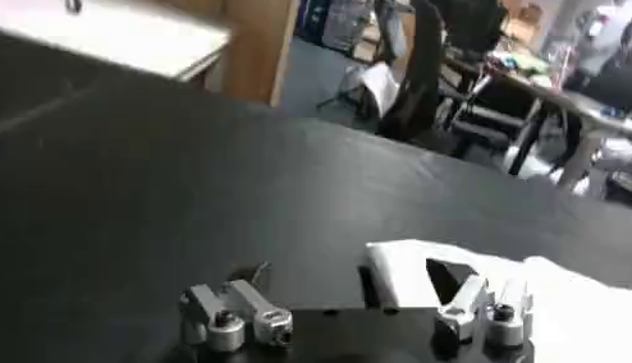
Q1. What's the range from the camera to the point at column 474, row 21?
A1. Its depth is about 212.7cm.

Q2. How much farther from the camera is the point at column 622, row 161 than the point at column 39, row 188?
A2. Something like 164.7cm.

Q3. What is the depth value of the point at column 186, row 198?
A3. Depth: 31.5cm.

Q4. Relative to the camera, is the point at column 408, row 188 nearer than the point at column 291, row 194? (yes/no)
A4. No

